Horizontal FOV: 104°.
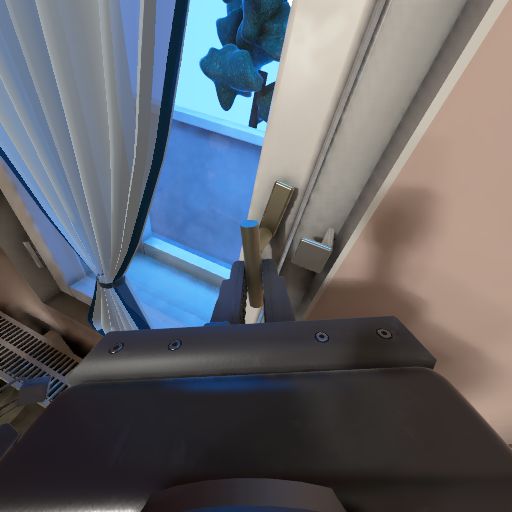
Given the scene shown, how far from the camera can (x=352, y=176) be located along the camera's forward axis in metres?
0.141

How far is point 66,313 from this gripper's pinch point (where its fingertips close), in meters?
0.507

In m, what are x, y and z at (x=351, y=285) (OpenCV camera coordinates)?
(0.069, 0.021, 0.143)

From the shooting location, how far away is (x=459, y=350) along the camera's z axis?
0.140 meters

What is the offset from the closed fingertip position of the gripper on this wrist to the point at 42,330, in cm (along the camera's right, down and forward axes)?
(-64.7, 21.4, 43.8)

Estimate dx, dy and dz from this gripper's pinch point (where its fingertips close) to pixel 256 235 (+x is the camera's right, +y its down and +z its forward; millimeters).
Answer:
(1, -25, -39)

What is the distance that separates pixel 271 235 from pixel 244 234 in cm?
3.7

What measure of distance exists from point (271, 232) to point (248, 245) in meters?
0.035

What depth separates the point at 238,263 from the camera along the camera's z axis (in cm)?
15.3

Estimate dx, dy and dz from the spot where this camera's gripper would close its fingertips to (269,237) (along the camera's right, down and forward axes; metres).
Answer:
(0.011, -0.026, -0.013)

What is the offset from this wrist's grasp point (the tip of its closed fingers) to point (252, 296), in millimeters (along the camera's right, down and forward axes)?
(-2, 19, -12)

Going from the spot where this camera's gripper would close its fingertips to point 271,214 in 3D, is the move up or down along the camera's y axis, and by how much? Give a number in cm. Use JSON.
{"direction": "up", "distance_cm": 4.3}

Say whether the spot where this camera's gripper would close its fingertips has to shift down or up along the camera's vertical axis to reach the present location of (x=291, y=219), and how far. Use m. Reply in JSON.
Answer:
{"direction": "up", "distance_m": 0.041}

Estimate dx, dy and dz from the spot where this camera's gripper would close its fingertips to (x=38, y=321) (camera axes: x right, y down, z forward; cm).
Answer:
(-60.9, 17.2, 39.2)

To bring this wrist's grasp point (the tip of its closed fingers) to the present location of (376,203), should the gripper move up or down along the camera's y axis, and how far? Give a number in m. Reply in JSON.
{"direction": "up", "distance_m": 0.041}

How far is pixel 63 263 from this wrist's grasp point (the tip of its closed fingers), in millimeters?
423

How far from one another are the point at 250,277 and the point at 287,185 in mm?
68

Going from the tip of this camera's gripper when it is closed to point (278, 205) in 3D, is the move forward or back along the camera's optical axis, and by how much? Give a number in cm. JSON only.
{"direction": "back", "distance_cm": 2.2}

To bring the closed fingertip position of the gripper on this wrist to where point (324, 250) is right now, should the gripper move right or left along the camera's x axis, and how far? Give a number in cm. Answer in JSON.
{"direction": "right", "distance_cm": 5.0}

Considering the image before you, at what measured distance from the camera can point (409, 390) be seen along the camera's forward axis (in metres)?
0.049
